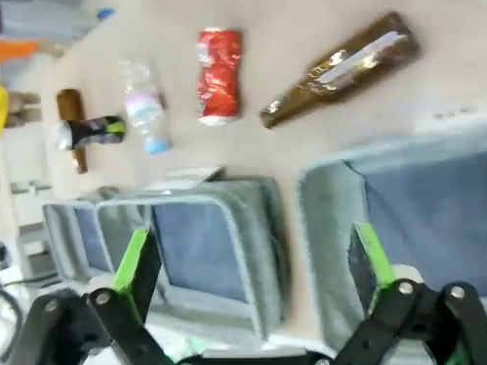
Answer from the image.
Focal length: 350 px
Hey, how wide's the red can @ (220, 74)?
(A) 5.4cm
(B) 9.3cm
(A) 5.4cm
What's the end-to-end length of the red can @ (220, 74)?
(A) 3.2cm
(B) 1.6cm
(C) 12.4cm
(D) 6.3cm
(C) 12.4cm
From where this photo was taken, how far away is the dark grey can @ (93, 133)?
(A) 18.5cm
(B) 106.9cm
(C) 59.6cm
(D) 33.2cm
(C) 59.6cm
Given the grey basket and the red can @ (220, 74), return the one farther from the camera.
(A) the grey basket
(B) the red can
(B) the red can
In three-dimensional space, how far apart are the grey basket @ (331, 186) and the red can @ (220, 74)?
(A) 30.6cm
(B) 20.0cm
(B) 20.0cm
